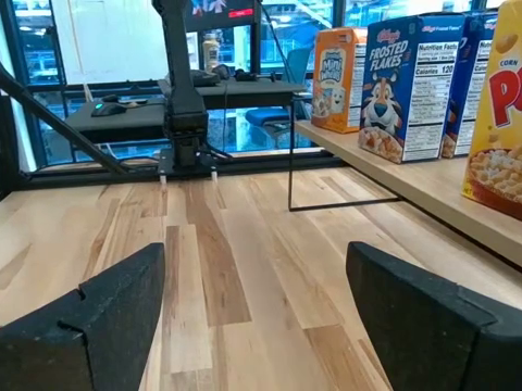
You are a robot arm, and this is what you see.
**Question:** Which way and how far, horizontally and vertically, to line the fingers up with the orange box @ <342, 42>, in millimeters? Roughly is fine. Just the number. Use signs: + is right and up.
**Answer:** 127, 80

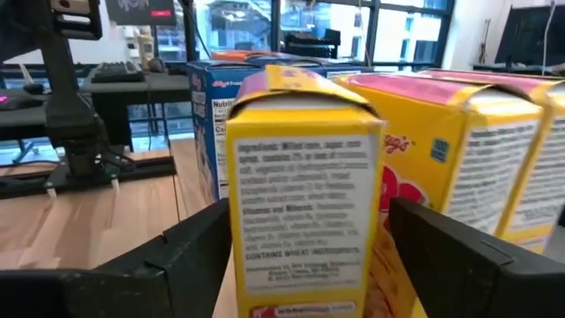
**Question:** Which way and how far, horizontally and vertically, to line the fingers up with the blue box @ <216, 76>, in millimeters? Roughly is fine. Just the number. Positive means right and up.
**Answer:** -58, 41

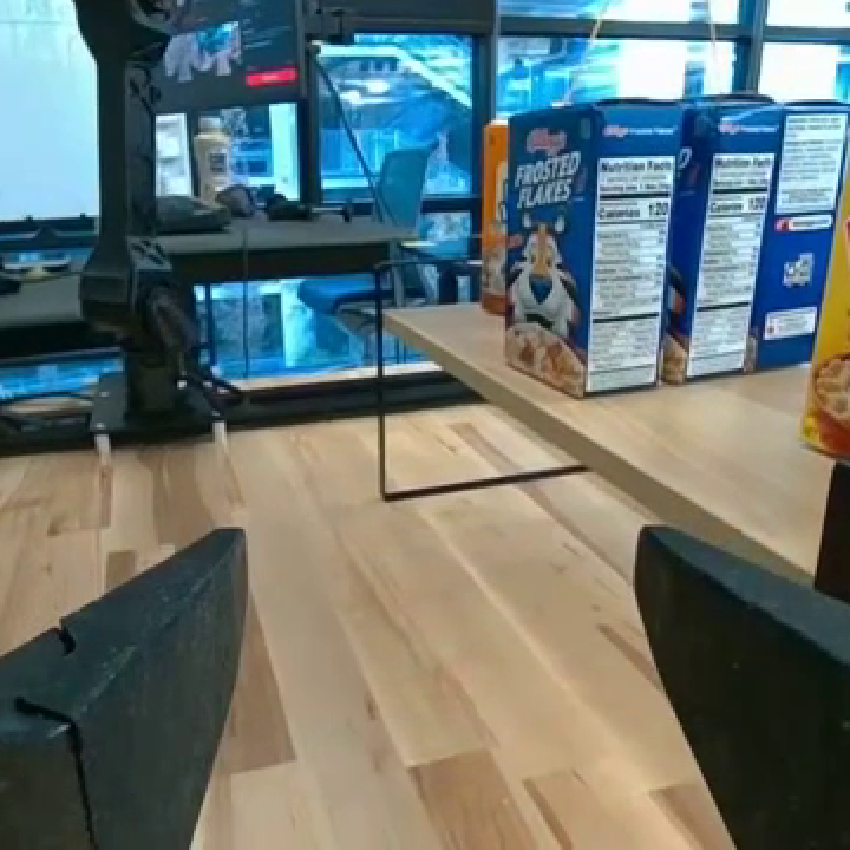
**Question:** Which way and how far, horizontally and vertically, to line the fingers up with the blue box @ <818, 121>, in millimeters? Roughly is fine. Just the number. Count right and up as positive.
**Answer:** 182, 64

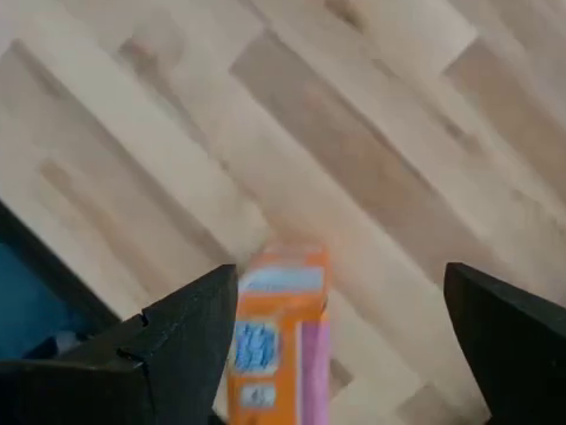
**Question:** Which way and how far, horizontally and vertically, to line the fingers up with the orange box @ <280, 358>, in millimeters? Roughly is fine. Just the number. Positive means right and up.
**Answer:** -22, -49

